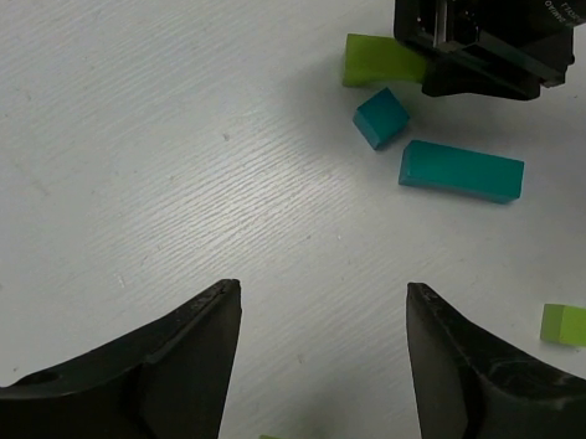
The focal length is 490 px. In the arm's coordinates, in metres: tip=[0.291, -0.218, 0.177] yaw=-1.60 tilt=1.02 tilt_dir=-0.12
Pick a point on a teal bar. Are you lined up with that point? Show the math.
Teal bar: pixel (489, 177)
Where the gripper would land if lowered straight down: (296, 299)
Error right in the image: about 0.120 m
Error up in the image: about 0.077 m
Image right, in the arm's axes = (cos(yaw), sin(yaw)) = (cos(-1.60), sin(-1.60)) = (-0.029, -1.000)
Image up, in the arm's axes = (-sin(yaw), cos(yaw)) = (1.000, -0.029)
Move = error right * image right + error up * image up = 0.120 * (-0.029, -1.000) + 0.077 * (1.000, -0.029) = (0.074, -0.122) m
Goal = tip + move = (0.291, -0.218) + (0.074, -0.122) = (0.365, -0.340) m
Distance to move = sqrt(0.074^2 + (-0.122)^2) = 0.143 m
Lined up (within 0.02 m)? 0.143 >= 0.02, so no
